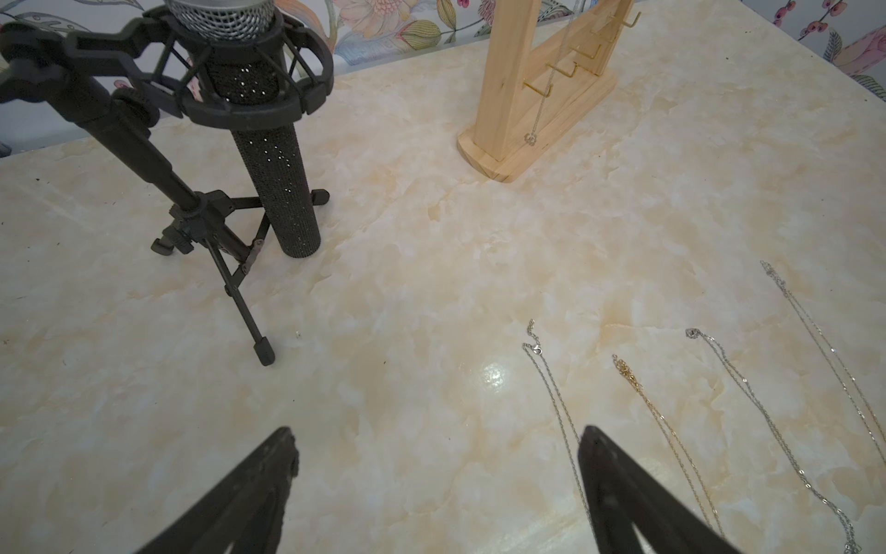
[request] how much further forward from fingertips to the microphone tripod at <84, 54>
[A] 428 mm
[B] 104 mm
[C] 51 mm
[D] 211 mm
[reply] [B]
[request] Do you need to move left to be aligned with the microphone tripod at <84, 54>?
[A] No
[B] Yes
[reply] [B]
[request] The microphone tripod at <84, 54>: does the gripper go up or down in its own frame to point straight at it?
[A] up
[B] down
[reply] [A]
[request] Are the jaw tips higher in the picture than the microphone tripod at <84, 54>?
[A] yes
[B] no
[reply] [B]
